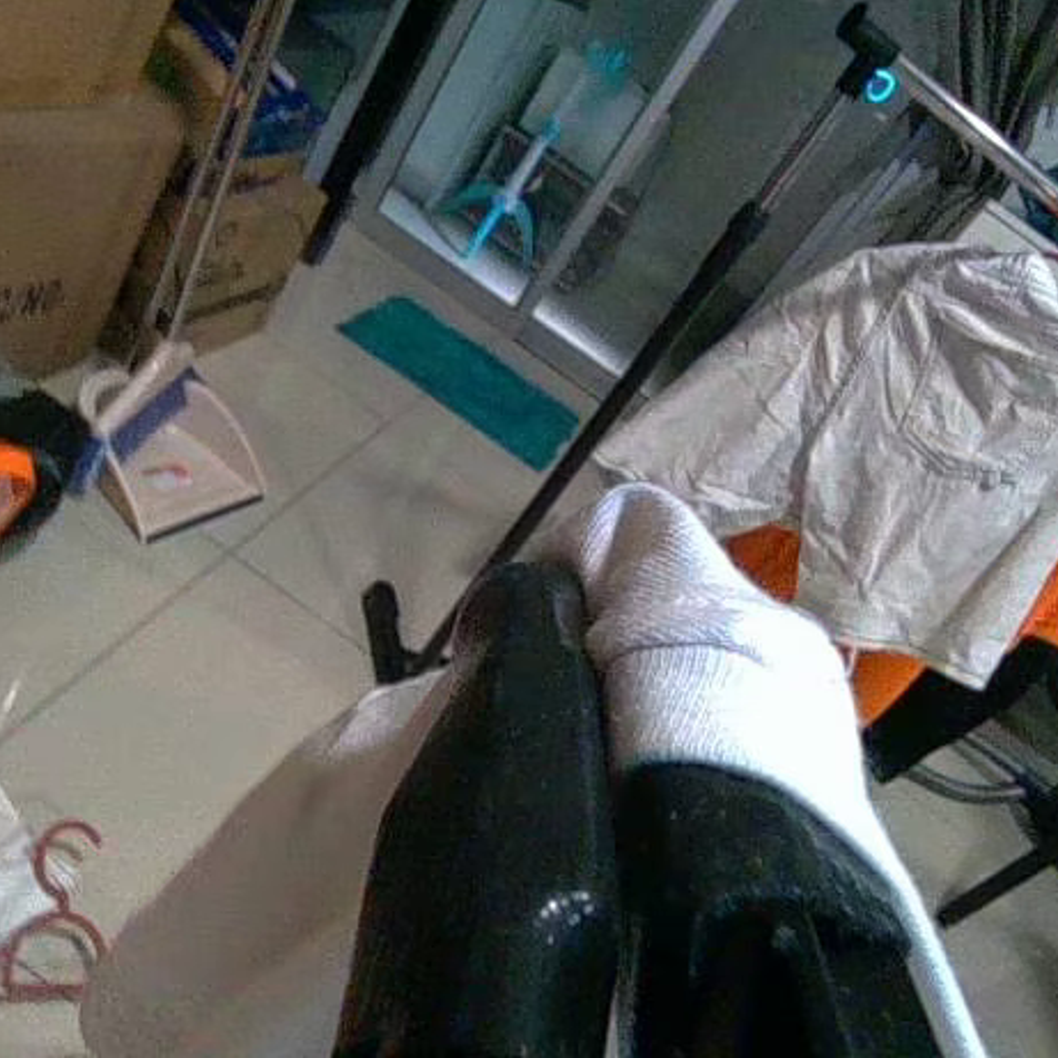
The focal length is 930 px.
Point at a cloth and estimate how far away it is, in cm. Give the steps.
Position in the image: (914, 414)
Edges: (801, 553), (1020, 256)
Size in pixels = √((1020 - 801)² + (553 - 256)²) = 369 px
Actual size ≈ 38.8 cm
Depth = focal length × actual size / size in pixels = 930 × 38.8 / 369 = 97.8 cm
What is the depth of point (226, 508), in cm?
126.8
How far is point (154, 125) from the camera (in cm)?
111.2
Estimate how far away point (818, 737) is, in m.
0.074
